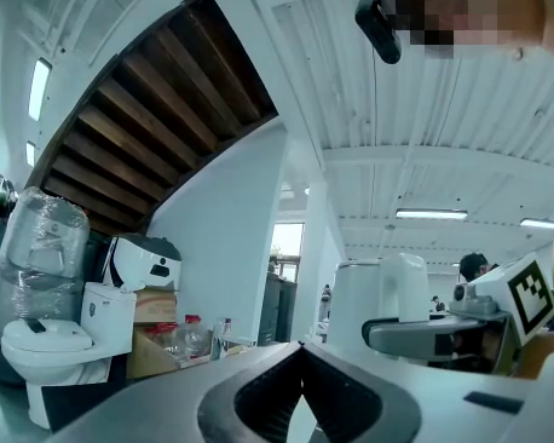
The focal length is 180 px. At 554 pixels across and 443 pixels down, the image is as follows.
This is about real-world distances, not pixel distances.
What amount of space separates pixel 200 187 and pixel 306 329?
77.01 inches

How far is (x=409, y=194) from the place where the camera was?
2556 mm

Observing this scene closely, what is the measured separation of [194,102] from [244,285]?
5.393 feet

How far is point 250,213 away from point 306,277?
39.75 inches

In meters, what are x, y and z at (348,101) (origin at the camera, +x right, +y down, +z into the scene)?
(0.662, -1.207, 1.585)

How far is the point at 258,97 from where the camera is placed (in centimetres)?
165.3

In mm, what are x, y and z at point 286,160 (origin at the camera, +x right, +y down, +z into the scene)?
(78, -577, 1712)

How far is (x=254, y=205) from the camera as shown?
1536 mm

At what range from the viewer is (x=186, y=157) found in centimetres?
180.0

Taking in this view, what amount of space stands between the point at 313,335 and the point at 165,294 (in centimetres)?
158.5

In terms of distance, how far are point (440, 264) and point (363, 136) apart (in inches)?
171.56

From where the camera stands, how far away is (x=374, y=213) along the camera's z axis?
11.043 feet

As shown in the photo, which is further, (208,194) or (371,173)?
(371,173)

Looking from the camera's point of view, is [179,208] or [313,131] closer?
[313,131]

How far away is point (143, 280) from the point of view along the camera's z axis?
1.13 metres

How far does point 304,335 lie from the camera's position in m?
1.75

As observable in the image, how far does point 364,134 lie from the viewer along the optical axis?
1.89 meters

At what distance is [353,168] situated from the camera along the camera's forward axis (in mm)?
2432

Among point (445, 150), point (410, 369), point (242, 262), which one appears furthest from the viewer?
point (445, 150)

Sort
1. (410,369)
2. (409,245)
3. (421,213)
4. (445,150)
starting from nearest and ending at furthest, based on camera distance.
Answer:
(410,369)
(445,150)
(421,213)
(409,245)

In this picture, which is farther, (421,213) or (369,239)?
(369,239)

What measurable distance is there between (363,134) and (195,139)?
1788 millimetres

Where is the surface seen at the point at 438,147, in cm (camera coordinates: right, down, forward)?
(184.0, -96.0, 163.2)
